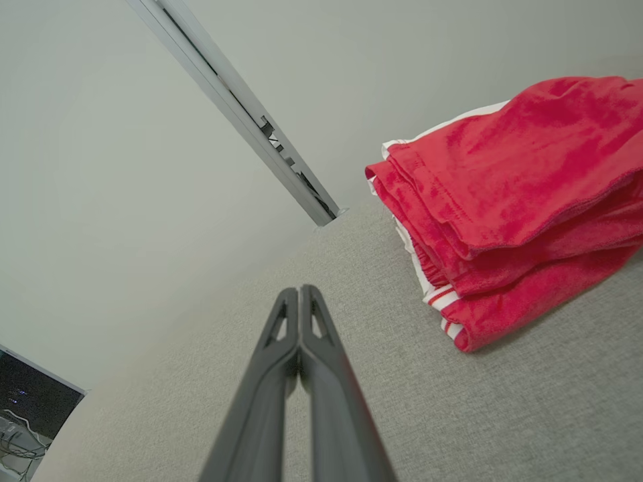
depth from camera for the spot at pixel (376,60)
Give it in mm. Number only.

648

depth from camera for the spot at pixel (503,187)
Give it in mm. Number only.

212

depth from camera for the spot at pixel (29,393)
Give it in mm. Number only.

1287

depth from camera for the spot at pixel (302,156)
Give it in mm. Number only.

725

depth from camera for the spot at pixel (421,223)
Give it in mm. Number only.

223

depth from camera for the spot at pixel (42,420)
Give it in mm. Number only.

1264

